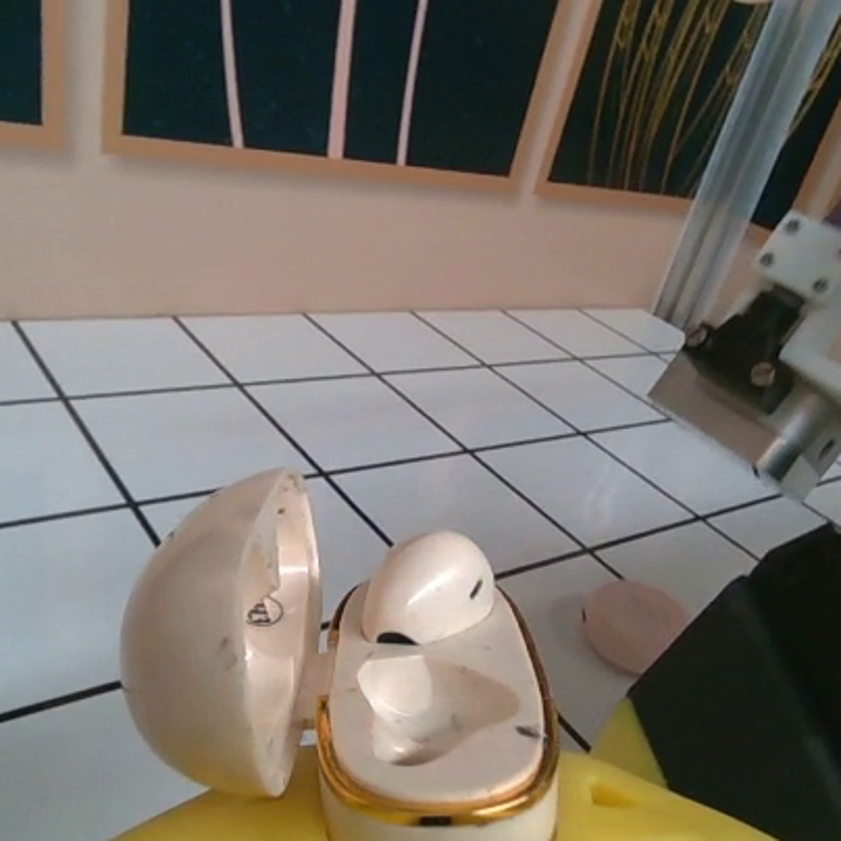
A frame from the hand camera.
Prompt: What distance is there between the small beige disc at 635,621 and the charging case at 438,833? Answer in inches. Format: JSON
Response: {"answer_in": 12.5}

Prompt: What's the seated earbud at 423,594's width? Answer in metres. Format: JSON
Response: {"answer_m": 0.014}

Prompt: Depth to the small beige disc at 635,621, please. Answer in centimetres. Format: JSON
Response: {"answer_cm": 36.7}

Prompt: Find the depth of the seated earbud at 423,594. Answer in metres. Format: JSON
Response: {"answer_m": 0.090}

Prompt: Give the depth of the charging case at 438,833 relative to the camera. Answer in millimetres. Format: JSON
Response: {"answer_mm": 65}

